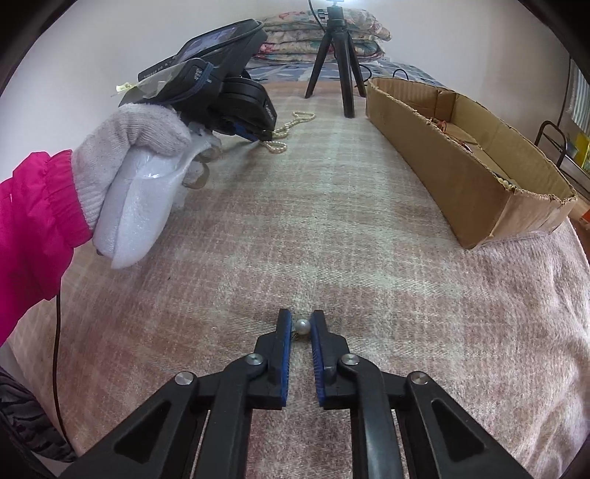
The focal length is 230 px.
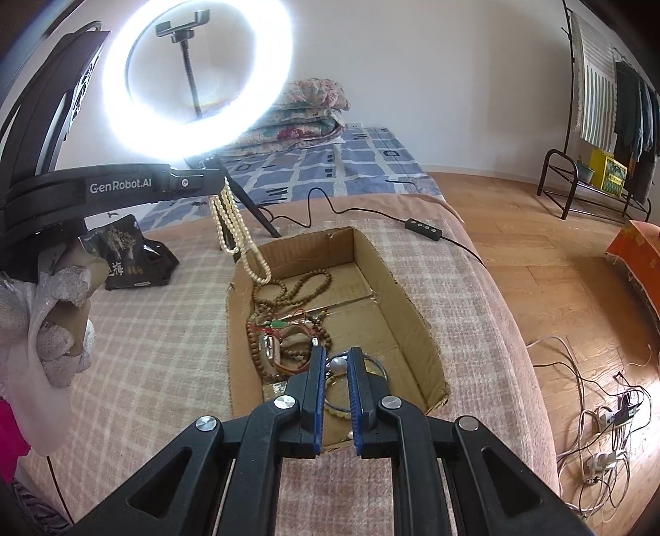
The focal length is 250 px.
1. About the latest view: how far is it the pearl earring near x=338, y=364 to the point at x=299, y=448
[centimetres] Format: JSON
{"result_cm": 19.2}
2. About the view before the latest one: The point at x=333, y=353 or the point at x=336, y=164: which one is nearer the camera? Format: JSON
{"result": "point at x=333, y=353"}
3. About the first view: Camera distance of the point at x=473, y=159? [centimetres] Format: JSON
{"result_cm": 9.6}
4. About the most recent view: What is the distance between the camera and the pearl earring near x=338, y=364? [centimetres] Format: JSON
{"result_cm": 24.9}
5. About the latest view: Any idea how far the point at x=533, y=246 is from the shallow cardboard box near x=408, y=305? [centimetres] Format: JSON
{"result_cm": 107.3}
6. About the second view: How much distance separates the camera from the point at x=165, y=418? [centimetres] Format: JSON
{"result_cm": 22.4}
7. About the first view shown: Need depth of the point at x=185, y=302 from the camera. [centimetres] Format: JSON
{"result_cm": 13.4}
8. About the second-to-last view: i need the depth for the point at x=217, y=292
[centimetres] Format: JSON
{"result_cm": 13.6}
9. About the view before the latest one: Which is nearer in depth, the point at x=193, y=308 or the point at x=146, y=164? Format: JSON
{"result": "point at x=146, y=164"}
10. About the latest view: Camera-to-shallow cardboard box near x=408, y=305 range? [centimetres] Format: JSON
{"result_cm": 23.8}
